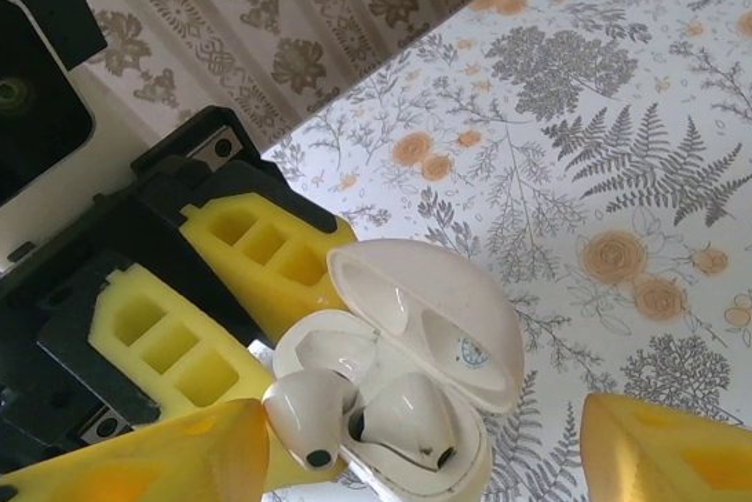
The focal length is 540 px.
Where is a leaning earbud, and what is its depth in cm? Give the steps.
Location: (309, 408)
Endpoints: (292, 455), (317, 369)
Apparent span = √((317 - 292)² + (455 - 369)²) = 90 px
Real span ≈ 1.4 cm
Depth = focal length · real span / apparent span = 540 · 1.4 / 90 = 8.4 cm
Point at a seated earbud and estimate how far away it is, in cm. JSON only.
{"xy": [412, 418], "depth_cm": 8.9}
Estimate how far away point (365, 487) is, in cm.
33.3
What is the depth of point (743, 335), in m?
0.297
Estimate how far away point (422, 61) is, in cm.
57.7
